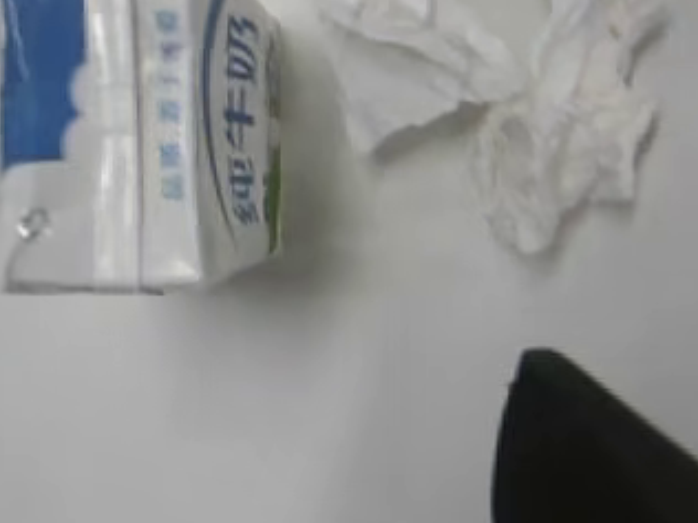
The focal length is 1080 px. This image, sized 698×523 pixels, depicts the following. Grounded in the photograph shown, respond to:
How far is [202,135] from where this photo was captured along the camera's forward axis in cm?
18.7

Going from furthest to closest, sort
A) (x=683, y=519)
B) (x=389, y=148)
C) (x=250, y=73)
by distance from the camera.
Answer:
(x=389, y=148), (x=250, y=73), (x=683, y=519)

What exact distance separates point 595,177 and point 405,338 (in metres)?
0.063

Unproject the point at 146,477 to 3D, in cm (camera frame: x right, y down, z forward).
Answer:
(-5.5, 5.9, 29.2)

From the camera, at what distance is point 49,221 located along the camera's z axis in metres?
0.183

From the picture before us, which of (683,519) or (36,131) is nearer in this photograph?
(683,519)

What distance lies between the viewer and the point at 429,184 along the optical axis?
283 mm

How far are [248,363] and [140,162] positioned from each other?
11.5cm

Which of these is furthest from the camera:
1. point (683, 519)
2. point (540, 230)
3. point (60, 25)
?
point (540, 230)

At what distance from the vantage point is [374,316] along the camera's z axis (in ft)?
0.937

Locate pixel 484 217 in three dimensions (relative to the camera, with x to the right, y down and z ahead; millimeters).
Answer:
(35, -11, 282)

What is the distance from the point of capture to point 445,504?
11.33 inches

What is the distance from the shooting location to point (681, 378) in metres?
0.282

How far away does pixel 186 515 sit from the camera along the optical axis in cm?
29.2

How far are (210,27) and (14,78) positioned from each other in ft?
0.121

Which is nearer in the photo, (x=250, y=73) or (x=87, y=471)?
(x=250, y=73)

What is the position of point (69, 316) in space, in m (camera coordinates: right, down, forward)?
(-0.076, 0.015, 0.290)

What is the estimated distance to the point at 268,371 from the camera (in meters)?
0.288

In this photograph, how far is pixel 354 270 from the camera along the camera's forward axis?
28.5 centimetres

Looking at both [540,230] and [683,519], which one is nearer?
[683,519]

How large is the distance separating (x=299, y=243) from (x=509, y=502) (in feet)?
0.556

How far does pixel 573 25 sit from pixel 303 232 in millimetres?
84
